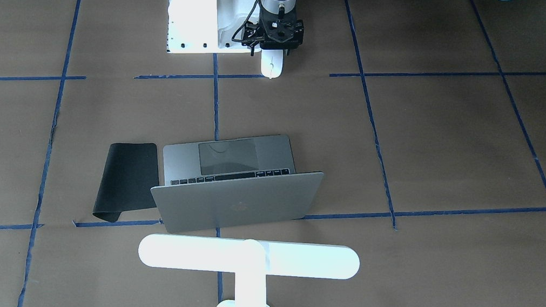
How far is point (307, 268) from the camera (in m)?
0.46
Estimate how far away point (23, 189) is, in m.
0.84
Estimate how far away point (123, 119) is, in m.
0.93
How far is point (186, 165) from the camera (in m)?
0.88
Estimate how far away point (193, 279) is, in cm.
78.1
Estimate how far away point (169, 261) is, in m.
0.46
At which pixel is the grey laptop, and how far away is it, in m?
(232, 184), 0.653 m
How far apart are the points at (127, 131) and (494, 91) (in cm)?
98.3
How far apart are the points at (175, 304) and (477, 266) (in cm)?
65.5
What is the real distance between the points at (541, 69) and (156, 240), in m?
1.20
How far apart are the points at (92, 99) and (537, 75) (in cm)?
123.0
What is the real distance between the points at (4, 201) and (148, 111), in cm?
38.4
